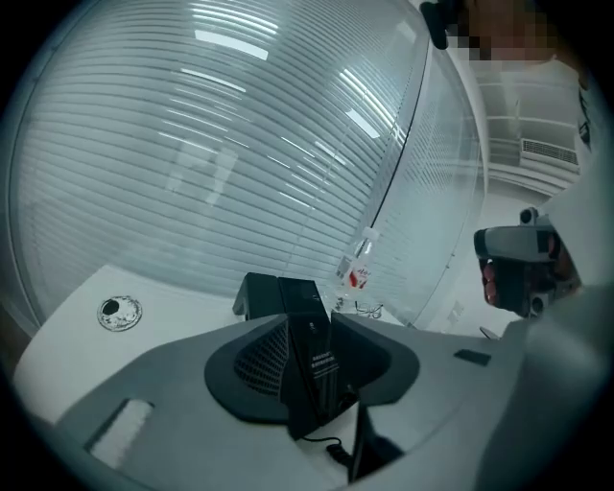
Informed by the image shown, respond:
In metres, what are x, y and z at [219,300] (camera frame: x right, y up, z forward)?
(-0.163, -0.104, 0.233)

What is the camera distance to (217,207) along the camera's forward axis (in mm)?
219

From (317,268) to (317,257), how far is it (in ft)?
0.10

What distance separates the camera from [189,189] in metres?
0.19

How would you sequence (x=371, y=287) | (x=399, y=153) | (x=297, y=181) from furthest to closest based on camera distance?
(x=371, y=287), (x=399, y=153), (x=297, y=181)

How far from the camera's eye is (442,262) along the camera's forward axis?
769 millimetres

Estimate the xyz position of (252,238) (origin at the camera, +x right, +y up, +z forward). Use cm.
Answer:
(-10.5, 1.2, 26.6)

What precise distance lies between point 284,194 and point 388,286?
535 millimetres

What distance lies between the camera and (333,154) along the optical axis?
27.1cm

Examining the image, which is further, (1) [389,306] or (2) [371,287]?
(1) [389,306]

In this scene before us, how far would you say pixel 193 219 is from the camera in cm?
20.6

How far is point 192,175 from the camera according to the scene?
18.2cm

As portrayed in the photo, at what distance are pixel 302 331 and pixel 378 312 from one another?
37.3 centimetres

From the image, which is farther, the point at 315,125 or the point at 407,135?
the point at 407,135

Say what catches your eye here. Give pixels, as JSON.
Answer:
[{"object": "handset", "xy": [312, 364]}]

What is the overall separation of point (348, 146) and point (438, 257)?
87.4cm

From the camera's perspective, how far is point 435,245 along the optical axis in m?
0.62

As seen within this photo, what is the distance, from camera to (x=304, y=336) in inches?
6.38
